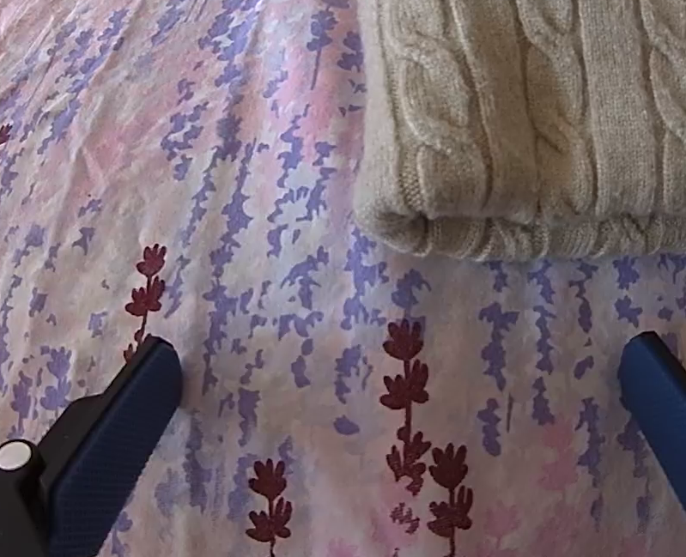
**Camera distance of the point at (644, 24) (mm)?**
I'd estimate 84 mm.

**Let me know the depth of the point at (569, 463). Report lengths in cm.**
9.8 cm, roughly.

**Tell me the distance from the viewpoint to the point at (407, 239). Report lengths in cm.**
10.4 cm or so.

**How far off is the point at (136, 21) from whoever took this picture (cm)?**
Depth: 16.1 cm.

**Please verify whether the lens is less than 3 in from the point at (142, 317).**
no

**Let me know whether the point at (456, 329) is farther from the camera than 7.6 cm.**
yes

